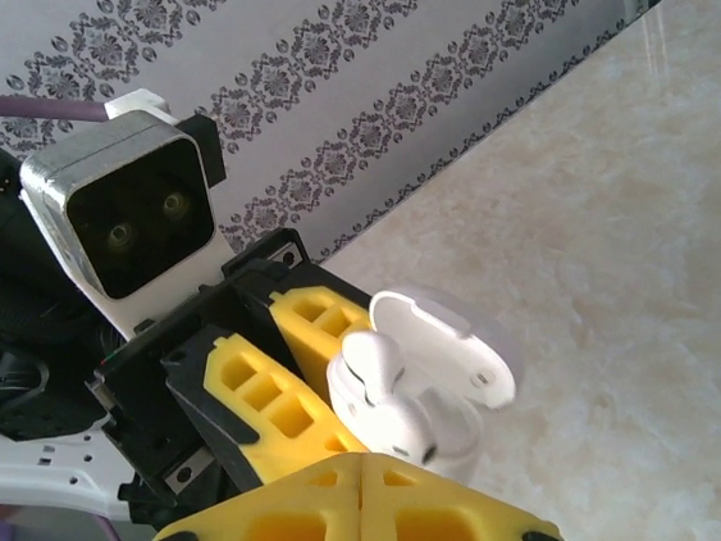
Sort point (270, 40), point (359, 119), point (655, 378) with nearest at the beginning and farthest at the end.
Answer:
1. point (655, 378)
2. point (270, 40)
3. point (359, 119)

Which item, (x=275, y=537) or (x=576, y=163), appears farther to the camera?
(x=576, y=163)

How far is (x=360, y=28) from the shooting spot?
60.4cm

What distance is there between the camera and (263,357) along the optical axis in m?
0.150

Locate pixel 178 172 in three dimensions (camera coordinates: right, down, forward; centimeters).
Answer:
(-5.2, -2.8, 14.5)

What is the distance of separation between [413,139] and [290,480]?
0.674 m

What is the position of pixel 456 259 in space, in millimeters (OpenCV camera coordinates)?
(108, -12, 568)

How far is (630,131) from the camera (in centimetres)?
55.2

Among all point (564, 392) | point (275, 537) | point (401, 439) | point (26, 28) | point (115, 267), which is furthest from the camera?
point (26, 28)

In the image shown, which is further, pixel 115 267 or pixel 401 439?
pixel 115 267

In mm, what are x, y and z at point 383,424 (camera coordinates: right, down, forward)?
(5, 37, 119)

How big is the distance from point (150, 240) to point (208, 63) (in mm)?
480

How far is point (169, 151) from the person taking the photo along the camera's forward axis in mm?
139

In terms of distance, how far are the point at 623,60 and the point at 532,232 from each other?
0.274 metres

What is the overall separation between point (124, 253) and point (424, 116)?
2.004 ft

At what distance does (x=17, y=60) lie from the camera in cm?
49.6

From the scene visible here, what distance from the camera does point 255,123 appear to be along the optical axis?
619mm

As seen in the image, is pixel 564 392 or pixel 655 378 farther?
pixel 564 392

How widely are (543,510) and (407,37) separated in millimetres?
542

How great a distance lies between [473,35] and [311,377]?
619mm

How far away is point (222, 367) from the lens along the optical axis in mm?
147

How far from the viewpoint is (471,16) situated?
2.122 feet

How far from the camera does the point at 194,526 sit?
64 mm
